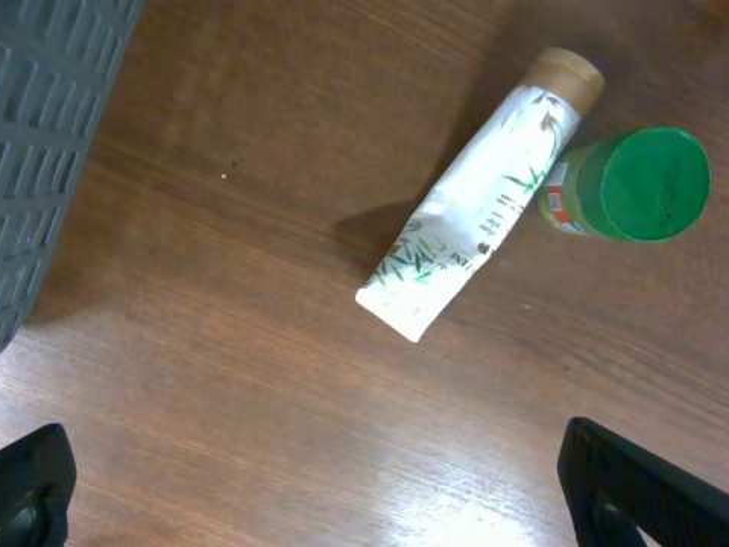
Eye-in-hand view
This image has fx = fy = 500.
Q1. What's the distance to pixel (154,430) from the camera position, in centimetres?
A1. The estimated depth of pixel (154,430) from the camera is 36.6 centimetres.

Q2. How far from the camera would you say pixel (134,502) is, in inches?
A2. The distance between the lens and pixel (134,502) is 14.7 inches.

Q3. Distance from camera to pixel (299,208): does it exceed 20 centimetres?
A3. Yes.

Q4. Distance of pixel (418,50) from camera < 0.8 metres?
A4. Yes.

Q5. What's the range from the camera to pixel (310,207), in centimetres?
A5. Pixel (310,207) sits 35.7 centimetres from the camera.

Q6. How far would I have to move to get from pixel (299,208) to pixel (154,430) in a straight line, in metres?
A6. Measured in 3D, the distance from pixel (299,208) to pixel (154,430) is 0.204 metres.

